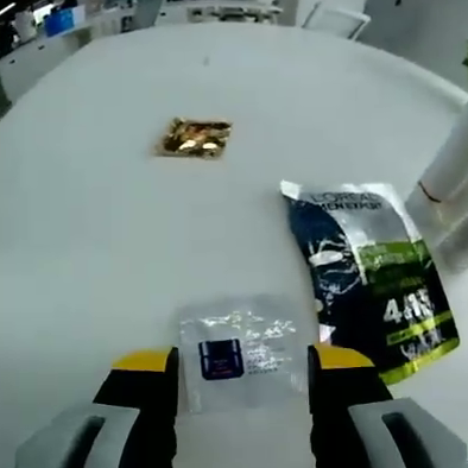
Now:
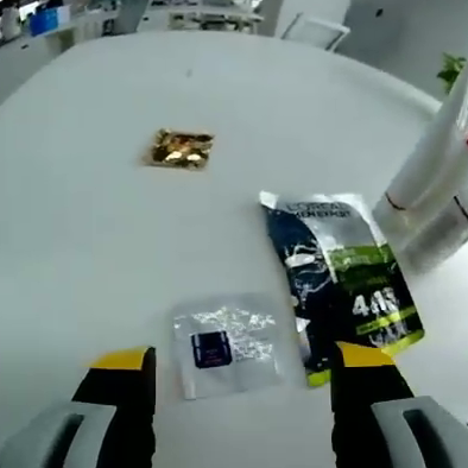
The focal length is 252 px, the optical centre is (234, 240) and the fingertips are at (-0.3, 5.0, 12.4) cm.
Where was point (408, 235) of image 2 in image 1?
[442, 232]
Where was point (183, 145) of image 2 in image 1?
[198, 134]
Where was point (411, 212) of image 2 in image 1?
[446, 204]
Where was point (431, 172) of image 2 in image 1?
[467, 161]
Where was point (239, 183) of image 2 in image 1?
[258, 172]
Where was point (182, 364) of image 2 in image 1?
[188, 374]
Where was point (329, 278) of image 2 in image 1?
[358, 279]
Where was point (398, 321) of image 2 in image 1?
[432, 328]
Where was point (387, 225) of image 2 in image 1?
[422, 218]
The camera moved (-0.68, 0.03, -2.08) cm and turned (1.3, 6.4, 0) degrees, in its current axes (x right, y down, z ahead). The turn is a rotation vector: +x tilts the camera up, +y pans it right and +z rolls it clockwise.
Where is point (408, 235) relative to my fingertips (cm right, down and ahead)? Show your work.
Same point in image 1: (442, 232)
Lens distortion: too large to triangulate
Estimated depth: about 21.2 cm
Right of the camera: about 17.6 cm
Down from the camera: about -0.5 cm
From the fingertips = (right, down, depth) - fingertips = (17.6, -0.5, 21.2) - (-0.3, 5.0, 12.4) = (17.9, -5.5, 8.8) cm
Would closing now pinch that exact spot? no
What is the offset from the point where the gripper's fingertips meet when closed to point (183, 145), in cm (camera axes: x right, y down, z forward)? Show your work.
Same point in image 1: (198, 134)
Lens distortion: too large to triangulate
Estimated depth: about 24.6 cm
Right of the camera: about -5.4 cm
Down from the camera: about -9.9 cm
From the fingertips = (right, down, depth) - fingertips = (-5.4, -9.9, 24.6) - (-0.3, 5.0, 12.4) = (-5.1, -14.9, 12.2) cm
Would closing now pinch that exact spot? no
